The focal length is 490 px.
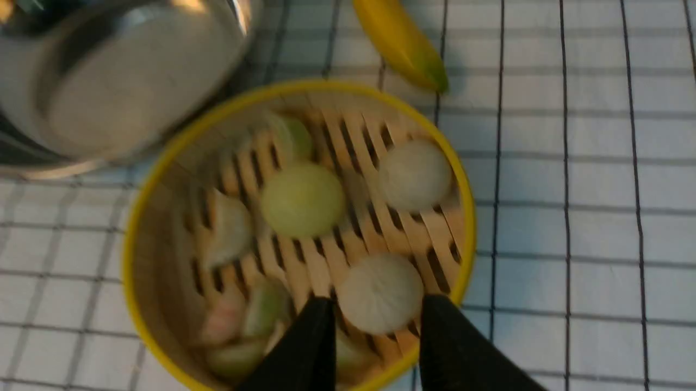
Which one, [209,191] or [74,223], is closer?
[209,191]

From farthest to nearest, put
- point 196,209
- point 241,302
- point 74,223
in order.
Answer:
point 74,223, point 196,209, point 241,302

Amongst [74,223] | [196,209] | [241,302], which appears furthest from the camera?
[74,223]

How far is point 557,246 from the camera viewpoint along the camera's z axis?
340 millimetres

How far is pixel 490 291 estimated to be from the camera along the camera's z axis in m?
0.34

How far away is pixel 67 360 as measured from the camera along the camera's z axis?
0.36 metres

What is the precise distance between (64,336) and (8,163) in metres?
0.13

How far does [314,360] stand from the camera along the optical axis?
0.288 ft

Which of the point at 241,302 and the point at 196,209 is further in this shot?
the point at 196,209

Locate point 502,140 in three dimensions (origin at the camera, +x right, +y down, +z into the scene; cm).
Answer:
(10.9, -4.8, 37.2)

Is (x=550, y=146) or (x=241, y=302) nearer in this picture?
(x=241, y=302)

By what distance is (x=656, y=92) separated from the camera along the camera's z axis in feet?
1.21

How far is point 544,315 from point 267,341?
180 mm

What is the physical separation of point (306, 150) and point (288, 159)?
0.051 ft

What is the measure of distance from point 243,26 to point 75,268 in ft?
0.75

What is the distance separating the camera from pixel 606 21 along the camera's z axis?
39.8 centimetres

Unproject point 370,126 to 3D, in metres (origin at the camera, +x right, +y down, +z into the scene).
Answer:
(0.009, -0.057, 0.364)

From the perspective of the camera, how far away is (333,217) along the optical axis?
322 mm

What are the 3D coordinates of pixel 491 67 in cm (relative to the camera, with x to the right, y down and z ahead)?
(10.7, -11.0, 39.7)

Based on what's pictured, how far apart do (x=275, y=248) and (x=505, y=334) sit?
0.540ft

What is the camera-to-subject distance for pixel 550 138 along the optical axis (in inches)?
14.46

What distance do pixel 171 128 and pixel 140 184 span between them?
0.283 ft

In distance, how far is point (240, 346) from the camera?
0.30 meters
